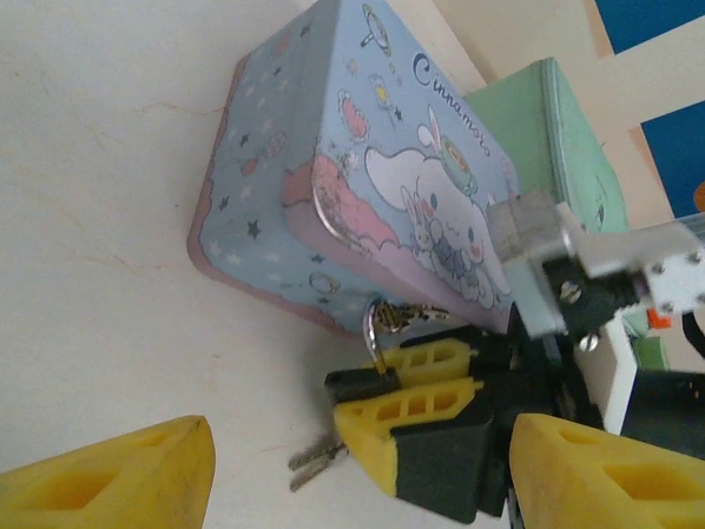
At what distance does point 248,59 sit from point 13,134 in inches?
4.48

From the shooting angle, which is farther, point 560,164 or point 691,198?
point 691,198

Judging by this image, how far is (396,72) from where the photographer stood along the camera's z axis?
0.20 m

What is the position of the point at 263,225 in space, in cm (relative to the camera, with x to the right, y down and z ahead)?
(-3.1, -1.3, 16.1)

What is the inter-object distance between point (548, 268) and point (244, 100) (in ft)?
0.49

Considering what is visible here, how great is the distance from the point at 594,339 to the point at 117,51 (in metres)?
0.21

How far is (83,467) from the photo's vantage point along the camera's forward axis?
0.07m

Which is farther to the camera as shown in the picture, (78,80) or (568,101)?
(568,101)

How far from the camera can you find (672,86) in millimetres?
563

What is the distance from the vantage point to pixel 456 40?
506 millimetres

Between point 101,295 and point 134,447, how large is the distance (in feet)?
0.33

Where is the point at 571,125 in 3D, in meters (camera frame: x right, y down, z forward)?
(0.194, -0.123, 0.407)

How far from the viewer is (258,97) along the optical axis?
0.20m

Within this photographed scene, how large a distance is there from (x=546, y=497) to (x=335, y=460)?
0.17 meters

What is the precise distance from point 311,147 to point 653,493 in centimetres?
12.7

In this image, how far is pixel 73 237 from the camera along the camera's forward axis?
0.518 feet

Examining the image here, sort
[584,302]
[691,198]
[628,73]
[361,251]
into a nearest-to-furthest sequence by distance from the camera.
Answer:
[584,302] → [361,251] → [628,73] → [691,198]

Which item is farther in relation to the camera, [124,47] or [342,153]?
[124,47]

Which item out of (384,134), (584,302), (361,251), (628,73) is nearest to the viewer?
(584,302)

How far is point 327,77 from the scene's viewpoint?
0.546 ft

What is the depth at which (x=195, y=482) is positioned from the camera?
85mm

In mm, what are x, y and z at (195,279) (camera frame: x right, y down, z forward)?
(-65, 6, 190)

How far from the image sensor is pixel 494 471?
17.7 centimetres
